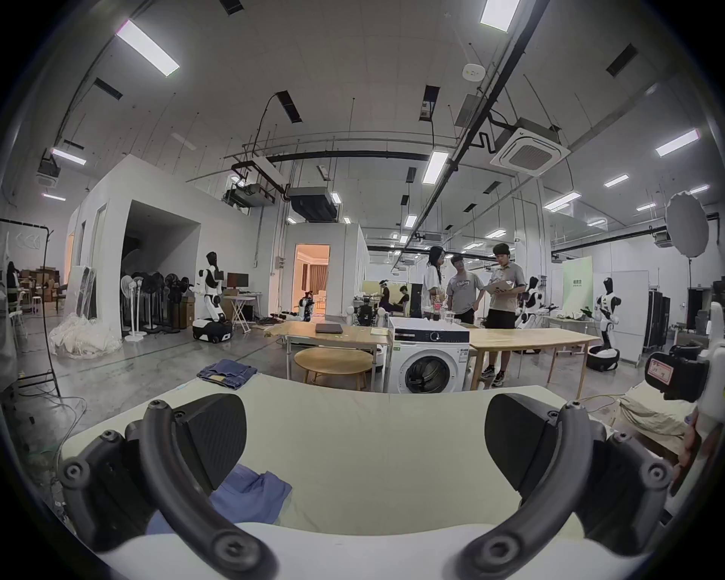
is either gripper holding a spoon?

No, no spoon in view

Depth estimate for the surface at x=187, y=295, please. Roughly is fine. Say it as you would aloud.

three hundred seventy-six centimetres

Looking at this photo, is the pale green table at pixel x=373, y=451 or the surface at x=398, y=175 farther from where the picture was taken?

the surface at x=398, y=175

So how far away from us is the round low table at pixel x=333, y=363 in this picture? Roughly is fine. Say it as you would aloud.

one hundred eighty-four centimetres

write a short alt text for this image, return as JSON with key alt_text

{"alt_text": "Wide fisheye view of a large indoor workspace with two black grippers over a pale table, a white washing machine and people standing behind it"}

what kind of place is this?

Large indoor robotics workspace

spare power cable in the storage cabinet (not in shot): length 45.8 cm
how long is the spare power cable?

The spare power cable is 45.8 cm long.

